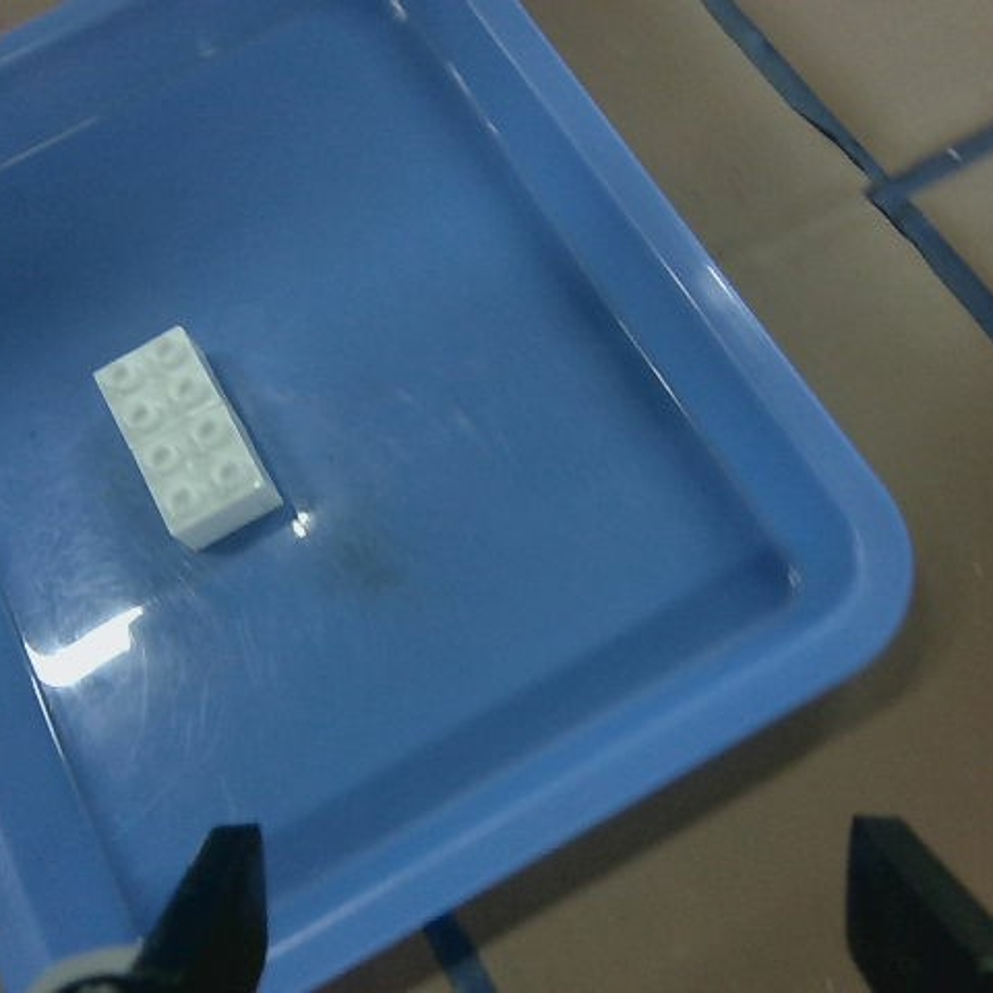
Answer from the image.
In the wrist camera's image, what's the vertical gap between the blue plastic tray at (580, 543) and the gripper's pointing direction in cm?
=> up by 2.9
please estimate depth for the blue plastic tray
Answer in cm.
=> 29.3
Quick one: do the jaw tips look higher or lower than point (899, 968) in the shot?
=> higher
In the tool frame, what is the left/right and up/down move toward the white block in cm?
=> left by 9.4 and up by 4.6
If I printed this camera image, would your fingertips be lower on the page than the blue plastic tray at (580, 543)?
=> yes
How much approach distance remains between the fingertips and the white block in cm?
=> 13.8
